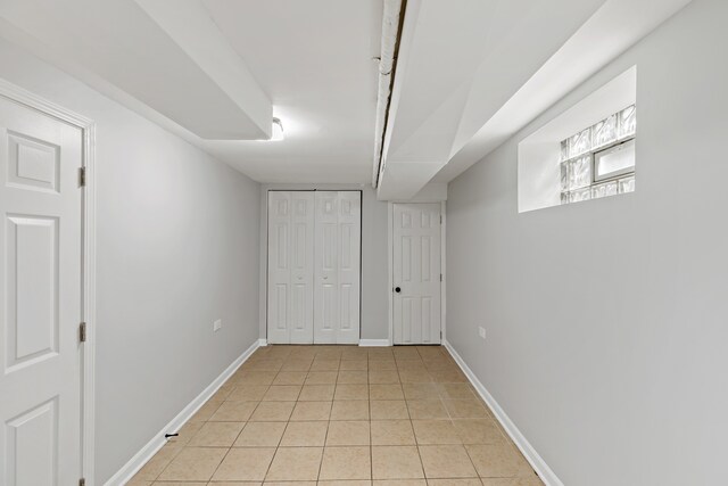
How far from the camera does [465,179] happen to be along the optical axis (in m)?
4.60

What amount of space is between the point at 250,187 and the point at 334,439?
348 cm

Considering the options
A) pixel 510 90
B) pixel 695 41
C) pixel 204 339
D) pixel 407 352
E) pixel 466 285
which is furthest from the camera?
pixel 407 352

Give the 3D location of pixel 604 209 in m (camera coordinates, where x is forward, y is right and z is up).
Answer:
(1.88, 1.19, 0.16)

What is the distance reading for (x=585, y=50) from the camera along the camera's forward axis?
5.57 ft

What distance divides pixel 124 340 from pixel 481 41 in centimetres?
255

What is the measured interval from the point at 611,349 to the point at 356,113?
79.4 inches

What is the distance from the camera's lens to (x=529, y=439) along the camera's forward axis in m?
2.69

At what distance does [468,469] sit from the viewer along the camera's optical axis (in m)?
2.57

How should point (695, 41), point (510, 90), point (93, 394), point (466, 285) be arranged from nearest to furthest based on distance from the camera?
1. point (695, 41)
2. point (510, 90)
3. point (93, 394)
4. point (466, 285)

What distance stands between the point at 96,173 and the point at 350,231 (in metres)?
3.80

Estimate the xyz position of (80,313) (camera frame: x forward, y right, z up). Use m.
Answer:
(2.05, -1.53, -0.38)

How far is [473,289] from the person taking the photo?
168 inches

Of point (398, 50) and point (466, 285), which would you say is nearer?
point (398, 50)

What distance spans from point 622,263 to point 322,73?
1.75m

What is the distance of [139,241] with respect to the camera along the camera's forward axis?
2570 mm

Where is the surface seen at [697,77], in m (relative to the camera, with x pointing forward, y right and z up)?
(1.34, 1.18, 0.58)

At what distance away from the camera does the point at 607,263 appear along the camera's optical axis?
73.0 inches

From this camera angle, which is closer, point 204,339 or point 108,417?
point 108,417

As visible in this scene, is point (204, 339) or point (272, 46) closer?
point (272, 46)

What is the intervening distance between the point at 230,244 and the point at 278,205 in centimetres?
142

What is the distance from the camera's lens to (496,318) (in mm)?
3484

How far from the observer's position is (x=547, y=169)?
2828 mm
